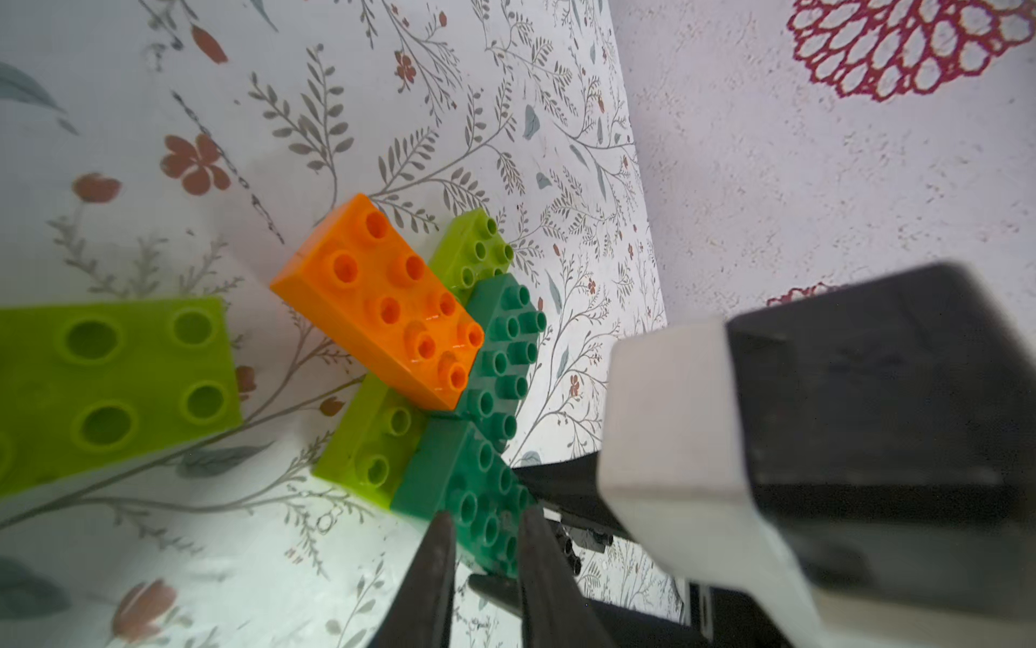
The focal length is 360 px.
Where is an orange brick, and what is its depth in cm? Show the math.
Pixel: (354, 279)
Opposite edges: (354, 356), (426, 267)
Apparent span = sqrt((426 - 354)**2 + (356 - 267)**2) = 114 px
Physical span ~ 3.3 cm
Distance from the camera = focal length * physical span / apparent span = 360 * 3.3 / 114 = 10.4 cm
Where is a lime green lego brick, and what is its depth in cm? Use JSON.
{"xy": [116, 376], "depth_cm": 7.5}
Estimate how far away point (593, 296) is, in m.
0.312
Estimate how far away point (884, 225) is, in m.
0.407
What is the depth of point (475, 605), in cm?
16.4
